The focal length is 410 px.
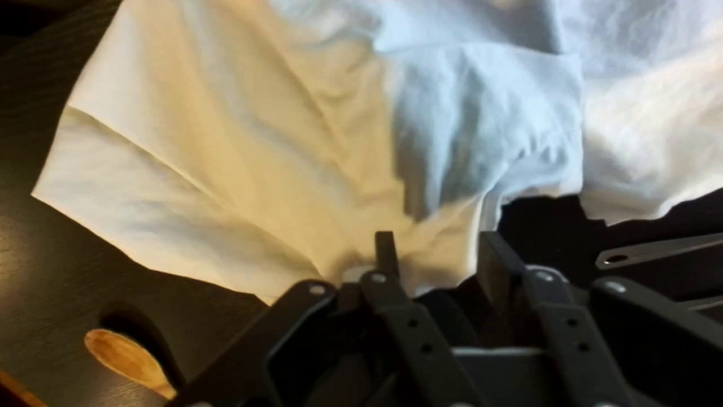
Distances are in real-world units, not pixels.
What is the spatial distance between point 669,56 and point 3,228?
0.49 meters

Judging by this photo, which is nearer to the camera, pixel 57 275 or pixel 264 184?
pixel 264 184

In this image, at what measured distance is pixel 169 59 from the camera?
248mm

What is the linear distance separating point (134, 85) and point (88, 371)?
0.998ft

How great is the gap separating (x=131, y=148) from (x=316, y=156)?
5.83 inches

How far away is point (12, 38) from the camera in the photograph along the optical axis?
263mm

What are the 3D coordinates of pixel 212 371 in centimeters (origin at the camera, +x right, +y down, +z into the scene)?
(-3.3, 3.6, 8.9)

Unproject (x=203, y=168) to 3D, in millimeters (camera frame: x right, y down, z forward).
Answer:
(-106, -25, 273)

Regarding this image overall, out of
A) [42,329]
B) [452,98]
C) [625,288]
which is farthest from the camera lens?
[42,329]

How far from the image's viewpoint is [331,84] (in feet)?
0.66

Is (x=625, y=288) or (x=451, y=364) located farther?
(x=625, y=288)

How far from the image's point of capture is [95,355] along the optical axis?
0.38 m

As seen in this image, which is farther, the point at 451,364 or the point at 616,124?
the point at 616,124

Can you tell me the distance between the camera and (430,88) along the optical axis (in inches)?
7.06

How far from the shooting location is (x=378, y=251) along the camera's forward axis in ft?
0.49

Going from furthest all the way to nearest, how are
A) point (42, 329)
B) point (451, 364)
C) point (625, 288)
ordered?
point (42, 329)
point (625, 288)
point (451, 364)

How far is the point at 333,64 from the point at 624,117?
0.19 metres

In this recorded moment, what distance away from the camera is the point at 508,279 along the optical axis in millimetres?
137

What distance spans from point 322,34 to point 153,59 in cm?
11.9

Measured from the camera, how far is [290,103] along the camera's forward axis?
8.84 inches

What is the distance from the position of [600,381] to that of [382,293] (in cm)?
5.7

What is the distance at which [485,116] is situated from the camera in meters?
0.18

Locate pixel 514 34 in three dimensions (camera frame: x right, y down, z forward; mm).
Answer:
(84, -95, 229)
